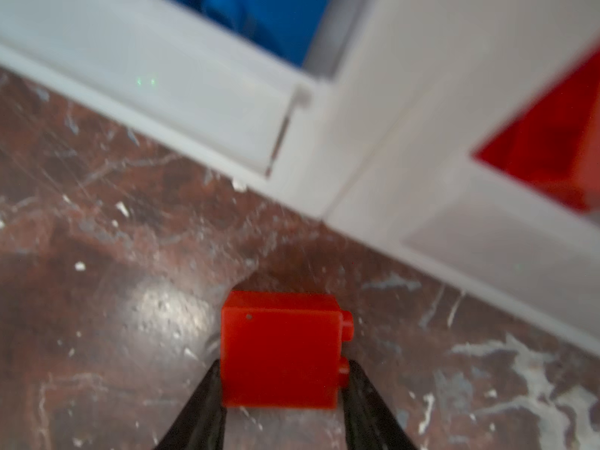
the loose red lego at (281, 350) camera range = 80 millimeters
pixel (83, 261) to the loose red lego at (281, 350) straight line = 77 millimeters
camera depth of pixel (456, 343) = 103 millimeters
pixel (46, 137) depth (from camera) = 81 millimeters
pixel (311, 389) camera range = 82 millimeters
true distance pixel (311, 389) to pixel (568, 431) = 113 millimeters
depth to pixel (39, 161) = 82 millimeters
